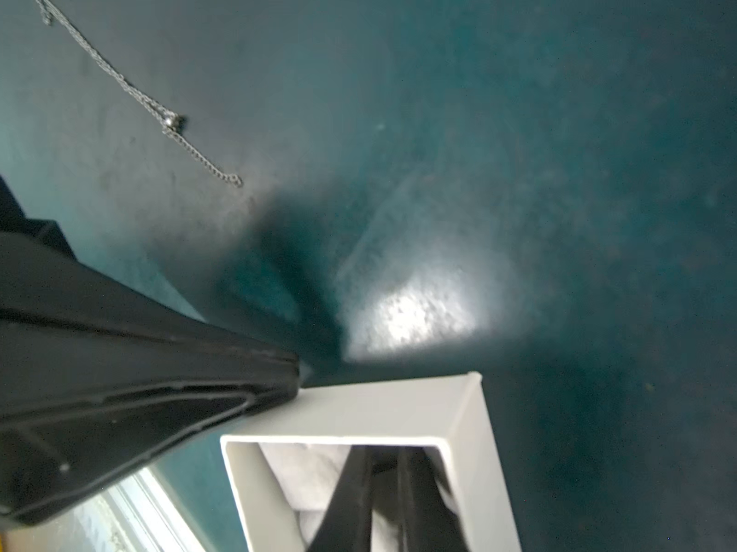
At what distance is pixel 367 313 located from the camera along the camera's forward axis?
0.101m

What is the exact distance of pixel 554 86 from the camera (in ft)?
0.223

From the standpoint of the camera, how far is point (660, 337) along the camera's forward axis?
0.065m

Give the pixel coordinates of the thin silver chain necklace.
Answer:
(169, 122)

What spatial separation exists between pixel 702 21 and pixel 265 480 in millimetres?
153

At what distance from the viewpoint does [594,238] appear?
2.69 inches

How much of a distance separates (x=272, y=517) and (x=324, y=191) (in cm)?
10.1

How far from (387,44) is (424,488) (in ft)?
0.352

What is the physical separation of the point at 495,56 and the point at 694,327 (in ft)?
0.234

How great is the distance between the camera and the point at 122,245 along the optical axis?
17.3 cm

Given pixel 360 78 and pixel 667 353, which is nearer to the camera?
pixel 667 353

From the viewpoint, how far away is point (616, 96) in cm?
6.3

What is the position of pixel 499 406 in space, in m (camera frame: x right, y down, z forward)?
(0.036, 0.033, 0.084)

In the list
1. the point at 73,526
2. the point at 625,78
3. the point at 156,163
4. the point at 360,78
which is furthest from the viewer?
the point at 73,526

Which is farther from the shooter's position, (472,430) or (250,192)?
(250,192)

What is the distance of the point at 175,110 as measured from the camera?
0.444 feet

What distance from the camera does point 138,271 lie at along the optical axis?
16.9 centimetres

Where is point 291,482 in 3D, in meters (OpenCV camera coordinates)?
(-0.025, 0.063, 0.103)
